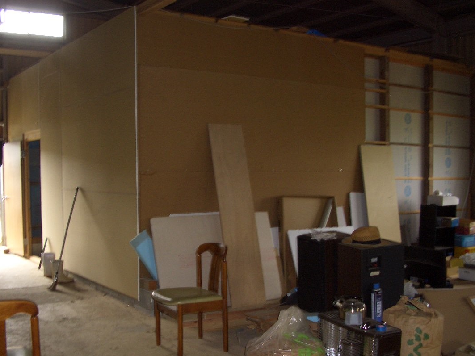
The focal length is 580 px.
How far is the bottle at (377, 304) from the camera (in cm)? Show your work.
Edge pixels: (376, 282), (377, 321)
Actual size ≈ 24.6 cm
Apparent size = √((377 - 376)² + (321 - 282)²) = 39 px
Distance from the camera = focal length · actual size / apparent size = 580 · 24.6 / 39 = 365.8 cm
